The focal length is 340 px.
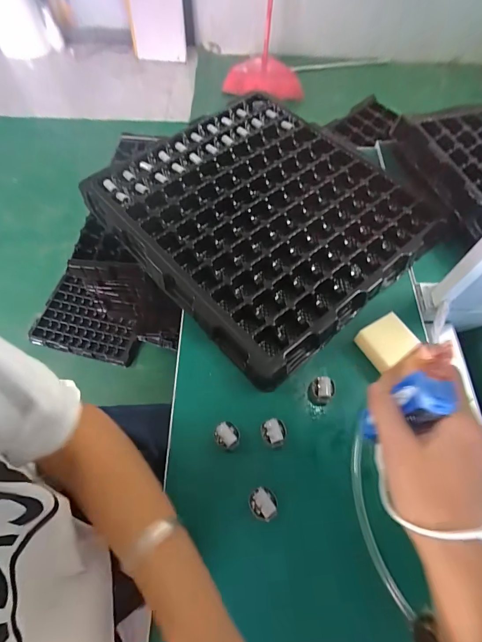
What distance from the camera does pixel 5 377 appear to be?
228mm

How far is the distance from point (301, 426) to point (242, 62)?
192.1cm

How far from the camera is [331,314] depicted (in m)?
0.382

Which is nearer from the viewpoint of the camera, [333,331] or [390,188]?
[333,331]

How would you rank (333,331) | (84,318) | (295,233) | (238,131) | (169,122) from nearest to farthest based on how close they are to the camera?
(333,331) < (295,233) < (238,131) < (84,318) < (169,122)

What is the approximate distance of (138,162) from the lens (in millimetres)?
515

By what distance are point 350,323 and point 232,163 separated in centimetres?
28.5

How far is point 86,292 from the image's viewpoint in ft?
4.101

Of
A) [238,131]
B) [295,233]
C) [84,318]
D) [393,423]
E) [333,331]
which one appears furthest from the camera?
[84,318]

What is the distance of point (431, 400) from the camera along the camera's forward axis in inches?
8.27

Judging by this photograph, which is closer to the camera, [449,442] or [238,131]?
[449,442]

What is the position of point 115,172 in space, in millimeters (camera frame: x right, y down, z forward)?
(-183, -217, 502)

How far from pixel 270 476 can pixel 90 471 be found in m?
0.186

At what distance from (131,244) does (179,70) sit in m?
1.487

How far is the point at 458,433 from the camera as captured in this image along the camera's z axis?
0.678 ft

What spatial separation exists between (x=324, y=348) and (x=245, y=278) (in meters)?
0.124

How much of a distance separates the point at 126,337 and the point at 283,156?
87.7 cm

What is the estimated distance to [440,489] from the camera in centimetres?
19.6

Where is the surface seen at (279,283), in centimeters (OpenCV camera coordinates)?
(4.5, -4.5, 40.9)

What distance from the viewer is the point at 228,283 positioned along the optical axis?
1.352 feet

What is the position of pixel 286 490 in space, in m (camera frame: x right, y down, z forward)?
(0.048, 0.177, 0.359)

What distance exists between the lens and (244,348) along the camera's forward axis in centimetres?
38.6

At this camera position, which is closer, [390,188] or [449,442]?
[449,442]
